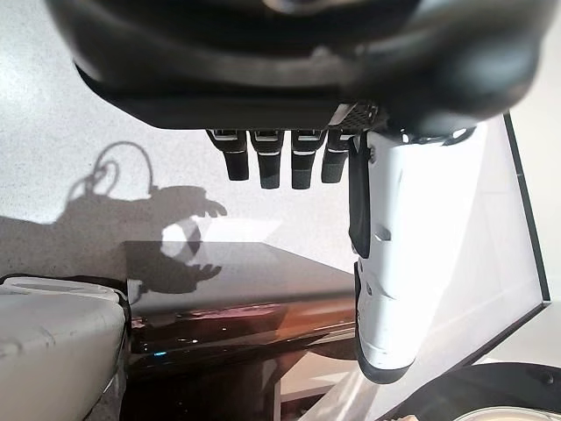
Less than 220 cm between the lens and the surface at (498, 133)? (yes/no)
yes
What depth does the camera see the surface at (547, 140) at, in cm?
128.2 cm
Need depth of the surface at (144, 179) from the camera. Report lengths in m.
0.547 m
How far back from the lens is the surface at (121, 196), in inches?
20.6 in
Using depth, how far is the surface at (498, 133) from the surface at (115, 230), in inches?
65.2 in
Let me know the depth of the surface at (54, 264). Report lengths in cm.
46.0 cm
